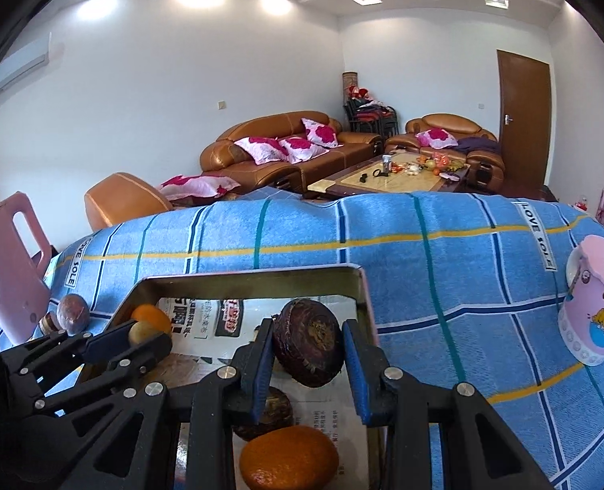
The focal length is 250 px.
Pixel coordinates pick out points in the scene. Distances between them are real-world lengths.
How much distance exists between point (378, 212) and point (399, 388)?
0.586 feet

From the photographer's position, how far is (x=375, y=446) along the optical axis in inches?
3.80

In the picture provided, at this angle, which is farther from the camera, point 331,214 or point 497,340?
point 331,214

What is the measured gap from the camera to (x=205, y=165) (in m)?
2.17

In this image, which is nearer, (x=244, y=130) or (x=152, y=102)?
(x=152, y=102)

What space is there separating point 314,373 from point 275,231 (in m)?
0.15

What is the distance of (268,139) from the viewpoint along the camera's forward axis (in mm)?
2141

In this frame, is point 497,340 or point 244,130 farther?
point 244,130

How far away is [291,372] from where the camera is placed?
0.319 ft

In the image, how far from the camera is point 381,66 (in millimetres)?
3090

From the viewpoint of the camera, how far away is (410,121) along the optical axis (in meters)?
3.04

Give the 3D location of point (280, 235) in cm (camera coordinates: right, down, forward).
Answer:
(-2.0, -0.9, 22.5)

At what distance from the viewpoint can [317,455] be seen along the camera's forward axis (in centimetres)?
7.2

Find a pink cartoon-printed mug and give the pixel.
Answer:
[593, 303]

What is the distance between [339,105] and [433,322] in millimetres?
4229

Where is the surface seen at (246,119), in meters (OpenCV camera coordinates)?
(-0.627, -1.425, 2.485)

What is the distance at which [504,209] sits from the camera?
0.641ft

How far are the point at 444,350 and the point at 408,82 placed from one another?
13.760ft
